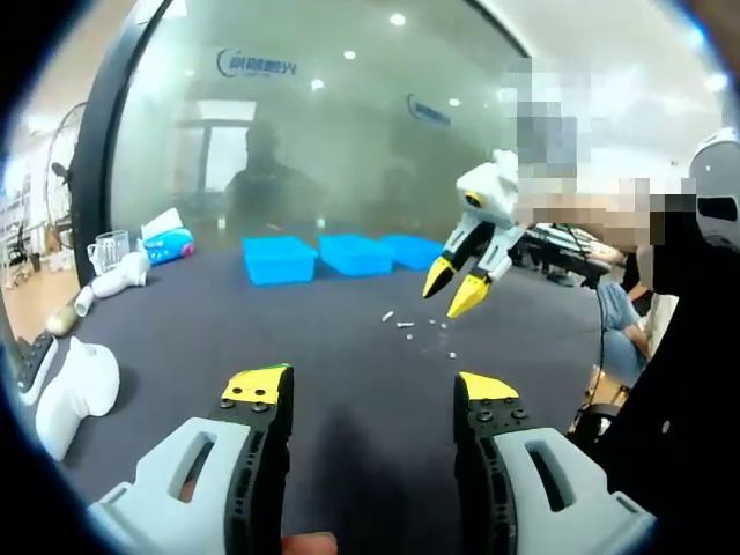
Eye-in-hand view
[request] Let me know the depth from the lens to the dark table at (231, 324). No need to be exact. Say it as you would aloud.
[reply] Twenty-five centimetres
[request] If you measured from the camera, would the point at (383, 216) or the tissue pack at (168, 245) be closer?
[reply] The tissue pack at (168, 245)
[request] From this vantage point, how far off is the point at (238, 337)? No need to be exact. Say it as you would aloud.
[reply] Twenty-three centimetres
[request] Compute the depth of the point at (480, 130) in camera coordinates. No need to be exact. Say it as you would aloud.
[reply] Ninety-four centimetres
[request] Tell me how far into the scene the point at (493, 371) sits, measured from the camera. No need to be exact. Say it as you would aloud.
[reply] Twenty-two centimetres
